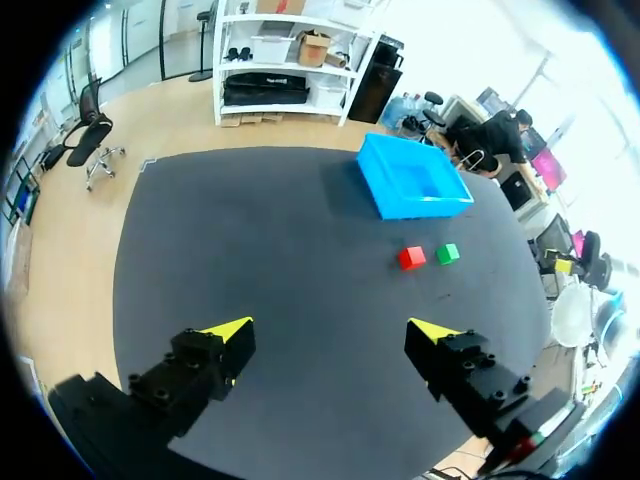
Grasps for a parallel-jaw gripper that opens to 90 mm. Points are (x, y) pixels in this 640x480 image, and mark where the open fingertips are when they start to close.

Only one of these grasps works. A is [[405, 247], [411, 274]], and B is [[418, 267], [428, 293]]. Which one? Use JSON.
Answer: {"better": "A", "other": "finger_hits_object"}

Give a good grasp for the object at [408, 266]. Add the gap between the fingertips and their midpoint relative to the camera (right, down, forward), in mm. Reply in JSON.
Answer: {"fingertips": [[403, 242], [417, 279]], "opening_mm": 67, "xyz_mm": [135, 27, 334]}

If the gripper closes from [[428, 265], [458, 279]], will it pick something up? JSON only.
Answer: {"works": false, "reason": "misses"}

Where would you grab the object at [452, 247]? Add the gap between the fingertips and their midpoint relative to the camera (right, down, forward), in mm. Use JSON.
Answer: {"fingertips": [[429, 248], [459, 264]], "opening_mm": 83, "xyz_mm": [223, 24, 362]}

